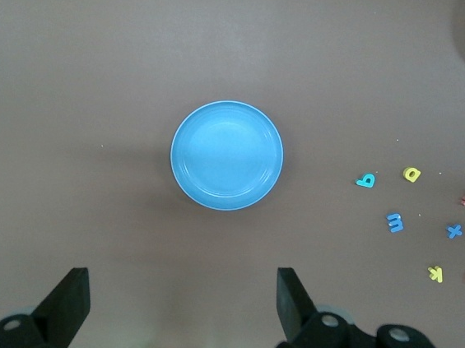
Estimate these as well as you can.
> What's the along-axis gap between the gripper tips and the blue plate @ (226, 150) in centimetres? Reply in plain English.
41.4 cm in the pointing direction.
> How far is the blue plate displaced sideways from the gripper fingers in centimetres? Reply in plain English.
5.0 cm to the right.
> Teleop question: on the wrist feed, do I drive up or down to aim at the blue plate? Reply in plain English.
Nudge it up.
